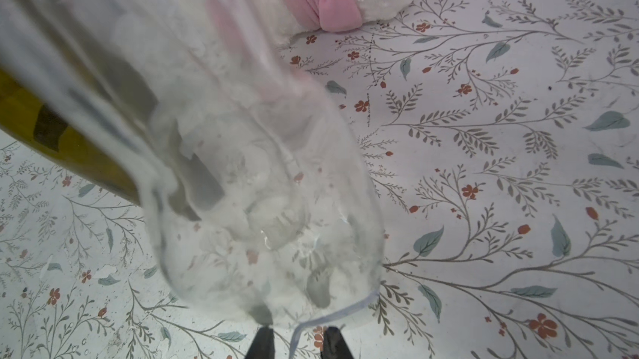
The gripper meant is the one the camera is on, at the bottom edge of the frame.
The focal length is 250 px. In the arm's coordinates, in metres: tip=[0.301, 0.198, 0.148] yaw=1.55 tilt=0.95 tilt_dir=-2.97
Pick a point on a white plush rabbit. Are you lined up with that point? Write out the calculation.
White plush rabbit: at (300, 5)
Going straight down, the gripper lands at: (341, 338)
Error right in the picture ~ -0.018 m
Error up in the picture ~ 0.338 m
Picture right, in the arm's axes = (cos(yaw), sin(yaw)) = (cos(1.55), sin(1.55)) = (0.021, 1.000)
Picture up, in the arm's axes = (-sin(yaw), cos(yaw)) = (-1.000, 0.021)
Move = error right * picture right + error up * picture up = -0.018 * (0.021, 1.000) + 0.338 * (-1.000, 0.021) = (-0.338, -0.011) m
Goal = tip + move = (0.301, 0.198) + (-0.338, -0.011) = (-0.037, 0.187) m
Length of the move = sqrt((-0.338)**2 + (-0.011)**2) = 0.338 m
Lined up (within 0.02 m)? 0.338 >= 0.02, so no
